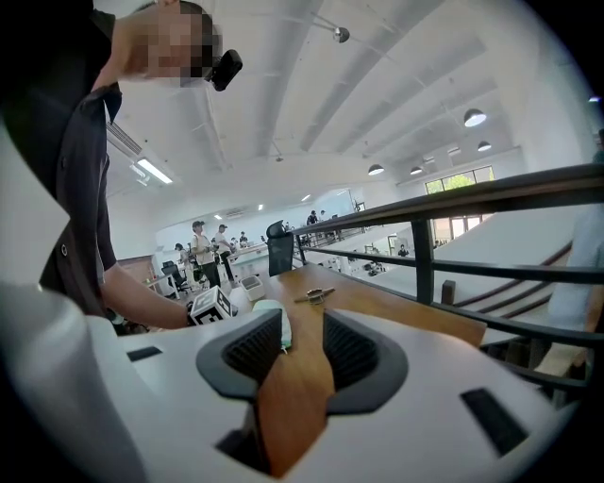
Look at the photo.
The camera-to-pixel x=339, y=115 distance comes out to 2.9 m.
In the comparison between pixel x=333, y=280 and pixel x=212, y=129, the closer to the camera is pixel x=333, y=280.
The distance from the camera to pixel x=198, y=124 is 1.9 m.
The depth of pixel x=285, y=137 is 3.5 m.
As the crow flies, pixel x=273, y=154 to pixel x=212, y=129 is 2.2 m.
